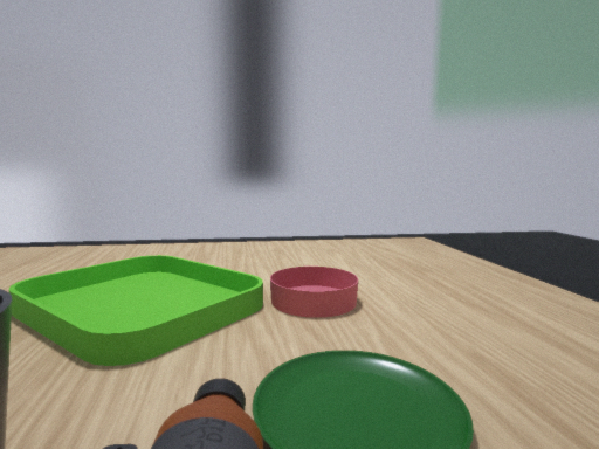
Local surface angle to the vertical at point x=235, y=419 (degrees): 58
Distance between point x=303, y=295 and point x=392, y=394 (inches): 6.3
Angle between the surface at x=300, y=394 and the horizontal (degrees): 0
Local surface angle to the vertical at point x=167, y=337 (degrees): 0
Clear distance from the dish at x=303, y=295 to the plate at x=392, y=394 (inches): 3.7
